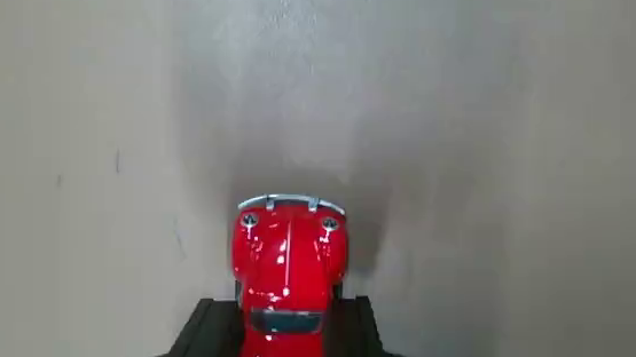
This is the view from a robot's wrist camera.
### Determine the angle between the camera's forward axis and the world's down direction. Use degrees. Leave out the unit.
9

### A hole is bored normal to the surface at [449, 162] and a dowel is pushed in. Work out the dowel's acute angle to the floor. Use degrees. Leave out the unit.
90

